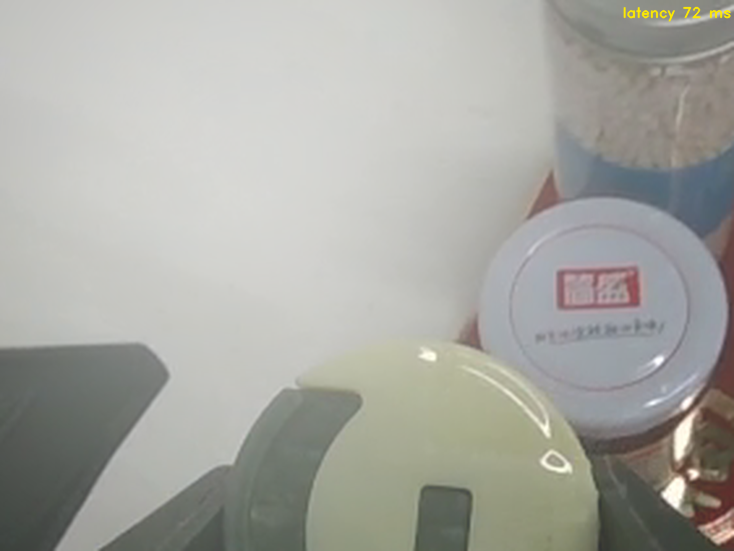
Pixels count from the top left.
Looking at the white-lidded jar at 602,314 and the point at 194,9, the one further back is the point at 194,9.
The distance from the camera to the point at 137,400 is 25.6 cm.
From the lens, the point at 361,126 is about 40.6 cm away.
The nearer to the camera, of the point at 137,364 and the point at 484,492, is the point at 484,492.
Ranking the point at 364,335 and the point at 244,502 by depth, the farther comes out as the point at 364,335.
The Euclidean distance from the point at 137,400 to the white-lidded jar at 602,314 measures 11.6 cm.
